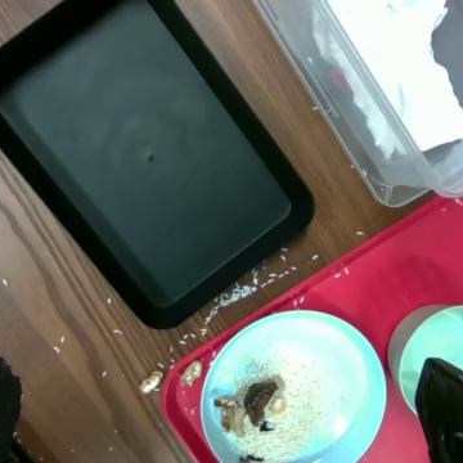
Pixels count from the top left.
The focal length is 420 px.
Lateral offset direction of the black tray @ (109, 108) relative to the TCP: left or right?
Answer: Left
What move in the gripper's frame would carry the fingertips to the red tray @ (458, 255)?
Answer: 25.1 centimetres right, then 14.0 centimetres down, then 30.9 centimetres forward
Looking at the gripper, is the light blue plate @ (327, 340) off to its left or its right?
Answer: Right
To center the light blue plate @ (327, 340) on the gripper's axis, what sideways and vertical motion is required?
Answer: 11.0 centimetres right, then 21.2 centimetres down
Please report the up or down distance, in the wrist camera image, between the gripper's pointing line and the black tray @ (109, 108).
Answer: 0.5 centimetres up
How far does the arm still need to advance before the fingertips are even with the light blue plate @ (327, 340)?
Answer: 26.1 centimetres
